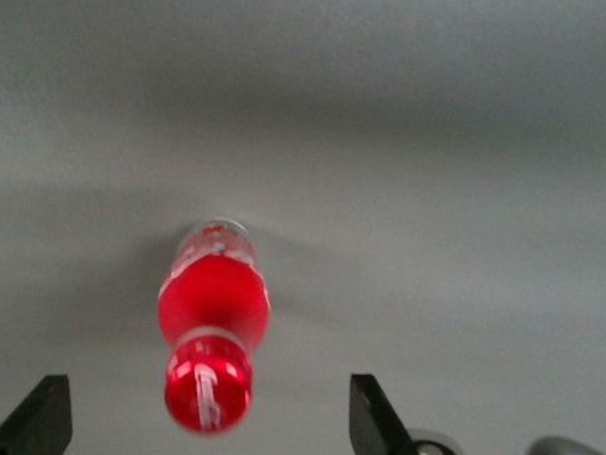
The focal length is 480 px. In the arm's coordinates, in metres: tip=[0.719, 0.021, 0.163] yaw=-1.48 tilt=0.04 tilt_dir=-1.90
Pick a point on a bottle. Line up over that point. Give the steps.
Bottle: pixel (211, 300)
Going straight down, the gripper lands at: (204, 383)
Error right in the picture ≈ 0.003 m
Error up in the picture ≈ 0.020 m
Picture right, in the arm's axes = (cos(yaw), sin(yaw)) = (cos(-1.48), sin(-1.48)) = (0.091, -0.996)
Picture up, in the arm's axes = (-sin(yaw), cos(yaw)) = (0.996, 0.091)
Move = error right × picture right + error up × picture up = 0.003 × (0.091, -0.996) + 0.020 × (0.996, 0.091) = (0.020, -0.001) m
Goal = tip + move = (0.719, 0.021) + (0.020, -0.001) = (0.739, 0.020) m
Length of the move = √(0.020² + (-0.001)²) = 0.02002 m
Lined up already (within 0.02 m)? 0.02002 ≥ 0.02, so no
